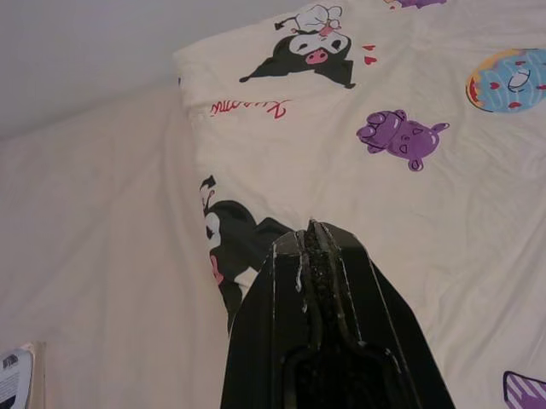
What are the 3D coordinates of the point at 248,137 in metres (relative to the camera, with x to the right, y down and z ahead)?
(-0.040, -0.092, 0.476)

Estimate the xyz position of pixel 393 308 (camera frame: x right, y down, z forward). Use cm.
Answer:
(2.2, 2.0, 6.8)

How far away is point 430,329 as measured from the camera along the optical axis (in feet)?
0.907

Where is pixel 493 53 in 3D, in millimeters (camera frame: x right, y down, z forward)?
(286, -204, 465)

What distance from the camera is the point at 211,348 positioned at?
0.360 m

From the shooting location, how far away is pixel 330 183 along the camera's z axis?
0.391 metres

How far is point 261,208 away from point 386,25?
1.301ft

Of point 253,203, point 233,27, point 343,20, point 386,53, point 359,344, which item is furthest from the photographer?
point 233,27

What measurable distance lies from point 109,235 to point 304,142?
1.015 ft

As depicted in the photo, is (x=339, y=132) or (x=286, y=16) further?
(x=286, y=16)

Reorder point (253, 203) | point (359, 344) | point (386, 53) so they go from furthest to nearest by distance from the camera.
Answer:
point (386, 53) > point (253, 203) > point (359, 344)

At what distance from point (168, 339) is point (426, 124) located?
1.262ft

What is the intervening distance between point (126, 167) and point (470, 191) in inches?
20.44

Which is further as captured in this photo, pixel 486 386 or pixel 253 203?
pixel 253 203

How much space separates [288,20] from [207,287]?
49.7cm

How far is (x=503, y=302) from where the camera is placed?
27.6cm

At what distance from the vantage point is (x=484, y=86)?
43.8 cm

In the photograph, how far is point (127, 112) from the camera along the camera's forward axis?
733mm

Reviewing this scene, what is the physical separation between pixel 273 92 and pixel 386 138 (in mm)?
197

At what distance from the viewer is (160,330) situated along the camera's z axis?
15.34 inches

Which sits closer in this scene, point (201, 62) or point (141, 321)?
point (141, 321)

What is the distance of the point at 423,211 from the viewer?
34.4cm

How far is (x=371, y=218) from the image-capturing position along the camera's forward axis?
0.352 metres
